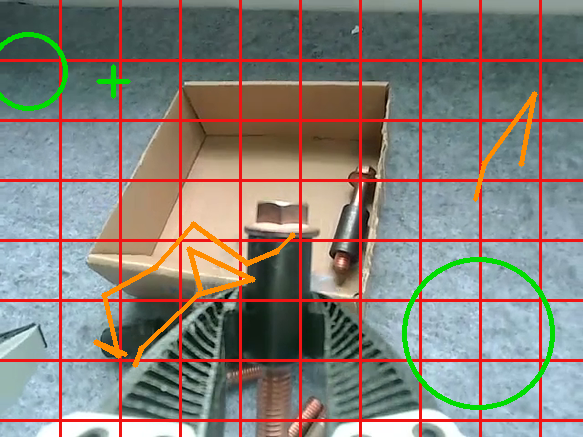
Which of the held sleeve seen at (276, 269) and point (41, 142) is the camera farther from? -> point (41, 142)
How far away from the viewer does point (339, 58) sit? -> 14.5 inches
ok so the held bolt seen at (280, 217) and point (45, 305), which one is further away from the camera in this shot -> point (45, 305)
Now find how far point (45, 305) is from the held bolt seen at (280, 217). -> 9.9 inches
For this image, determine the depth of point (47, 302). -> 11.2 inches
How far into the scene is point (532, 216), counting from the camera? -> 9.8 inches
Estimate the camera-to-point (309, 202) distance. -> 11.3 inches
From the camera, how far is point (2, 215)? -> 13.4 inches
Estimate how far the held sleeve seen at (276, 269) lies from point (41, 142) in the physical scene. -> 14.9 inches
